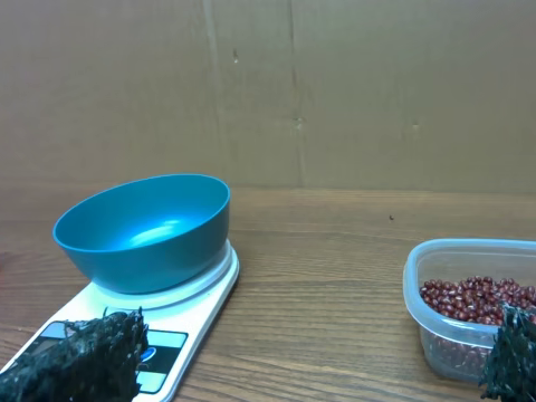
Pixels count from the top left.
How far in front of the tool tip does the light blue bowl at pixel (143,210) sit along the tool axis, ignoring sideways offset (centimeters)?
31.8
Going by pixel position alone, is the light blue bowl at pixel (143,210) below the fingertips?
no
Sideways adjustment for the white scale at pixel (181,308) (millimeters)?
left 136
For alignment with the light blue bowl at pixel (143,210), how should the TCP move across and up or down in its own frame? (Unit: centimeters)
left 21.9, down 12.2
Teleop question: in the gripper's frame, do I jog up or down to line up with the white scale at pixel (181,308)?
down
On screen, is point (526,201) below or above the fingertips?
above
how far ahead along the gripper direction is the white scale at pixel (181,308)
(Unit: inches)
7.7
